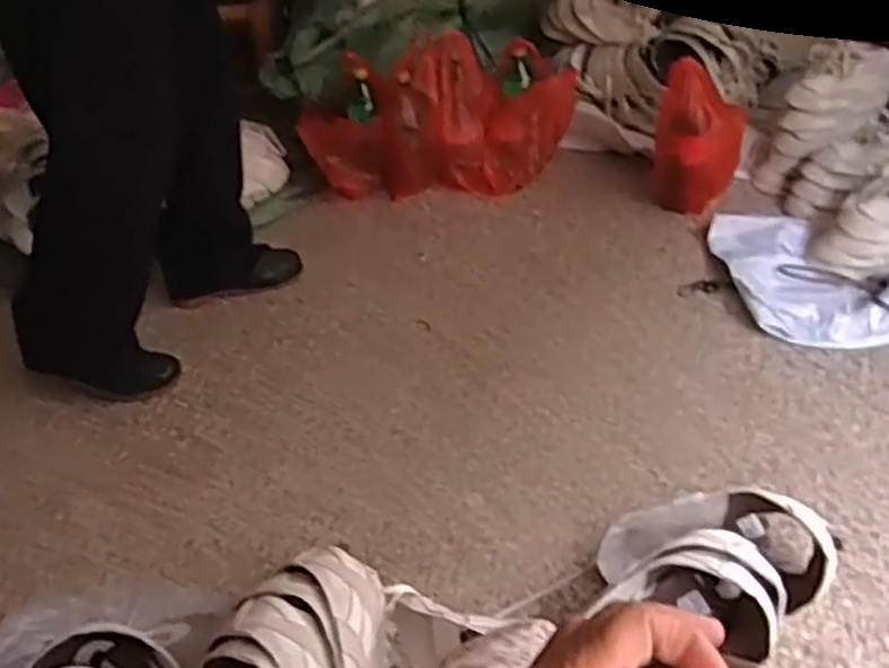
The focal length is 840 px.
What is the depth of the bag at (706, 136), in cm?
153.8
